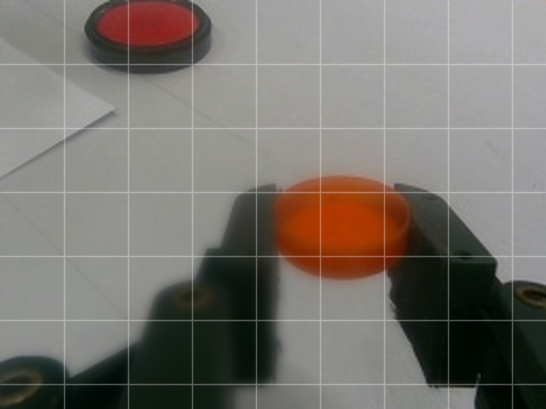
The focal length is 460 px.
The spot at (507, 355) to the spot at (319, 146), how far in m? About 0.161 m apart.
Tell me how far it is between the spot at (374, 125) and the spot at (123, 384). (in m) I get 0.188 m.
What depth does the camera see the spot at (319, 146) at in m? Somewhere near 0.215 m.
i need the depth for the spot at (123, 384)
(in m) 0.068 m, roughly.
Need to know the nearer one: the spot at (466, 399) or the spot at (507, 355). The spot at (507, 355).
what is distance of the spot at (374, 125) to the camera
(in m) 0.228 m.
